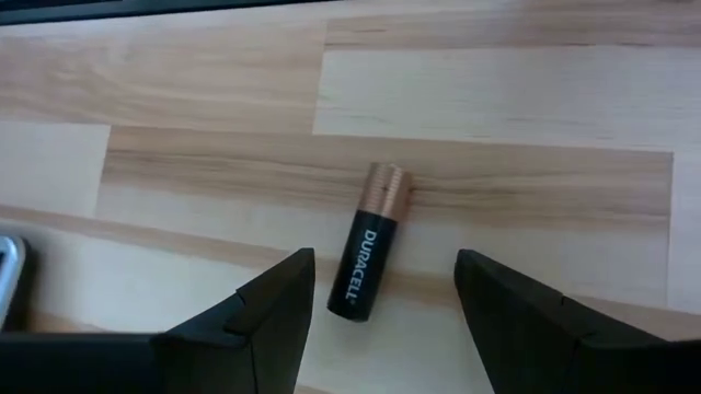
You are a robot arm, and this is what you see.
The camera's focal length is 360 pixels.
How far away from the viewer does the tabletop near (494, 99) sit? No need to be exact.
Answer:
Around 0.11m.
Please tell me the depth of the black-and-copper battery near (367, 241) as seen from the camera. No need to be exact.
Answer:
Around 0.11m.
